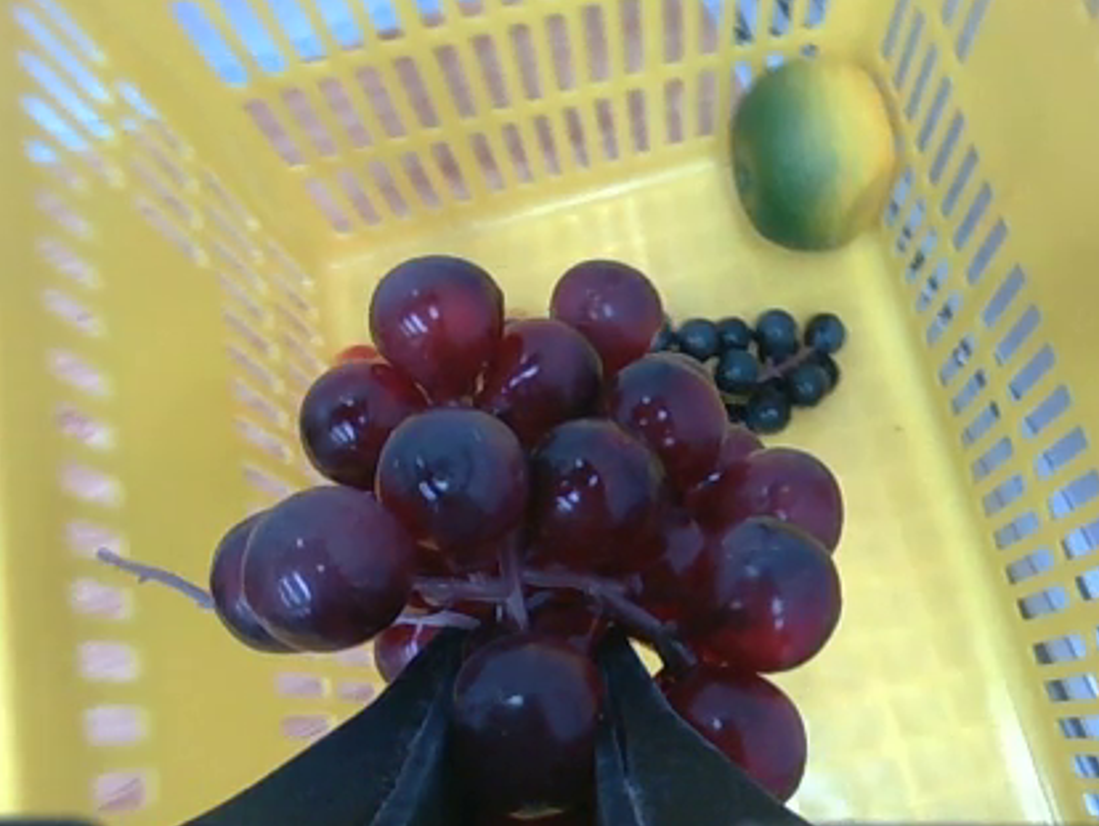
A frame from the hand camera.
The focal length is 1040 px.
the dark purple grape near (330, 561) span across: 1.8 centimetres.
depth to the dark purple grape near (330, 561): 11.1 centimetres.
